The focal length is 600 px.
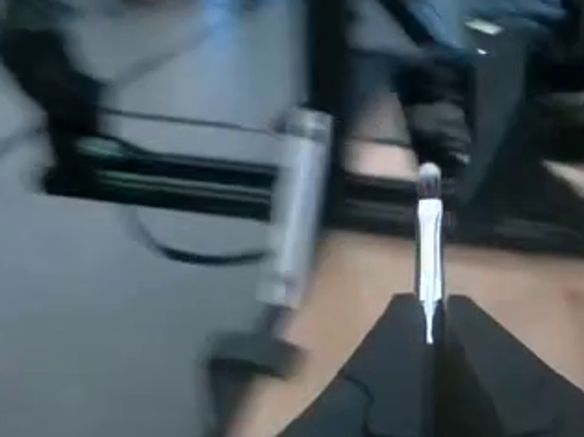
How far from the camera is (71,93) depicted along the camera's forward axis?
20.66 inches

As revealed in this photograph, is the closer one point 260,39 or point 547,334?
point 547,334

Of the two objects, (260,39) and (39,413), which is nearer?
(39,413)

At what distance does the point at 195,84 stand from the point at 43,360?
1.99m

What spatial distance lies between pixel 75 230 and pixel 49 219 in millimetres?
142

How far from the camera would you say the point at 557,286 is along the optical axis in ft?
1.43

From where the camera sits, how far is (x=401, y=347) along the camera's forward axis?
0.08 metres

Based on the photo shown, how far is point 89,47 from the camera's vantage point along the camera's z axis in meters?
3.82

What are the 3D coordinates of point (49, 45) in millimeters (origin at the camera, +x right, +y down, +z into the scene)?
(-190, -137, 503)

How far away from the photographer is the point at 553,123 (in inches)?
8.17

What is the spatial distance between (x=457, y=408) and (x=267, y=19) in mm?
4541

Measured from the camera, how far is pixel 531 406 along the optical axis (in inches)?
2.50

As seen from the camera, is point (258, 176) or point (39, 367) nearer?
point (258, 176)

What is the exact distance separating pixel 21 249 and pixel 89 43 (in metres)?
2.23

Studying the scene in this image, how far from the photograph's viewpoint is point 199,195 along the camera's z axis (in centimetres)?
54.2

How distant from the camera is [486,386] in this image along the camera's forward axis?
7.0 cm

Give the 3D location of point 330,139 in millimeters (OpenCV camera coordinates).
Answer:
(32, -62, 473)
